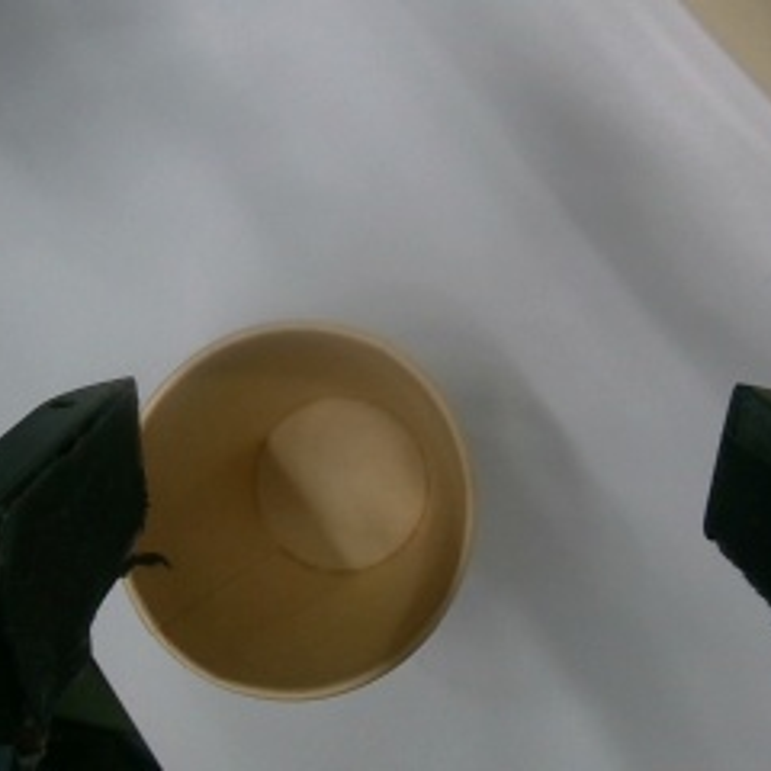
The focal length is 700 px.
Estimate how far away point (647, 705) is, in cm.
20.4
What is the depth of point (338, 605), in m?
0.184
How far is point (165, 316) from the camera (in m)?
0.231
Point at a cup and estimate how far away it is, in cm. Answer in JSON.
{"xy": [306, 460], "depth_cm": 21.8}
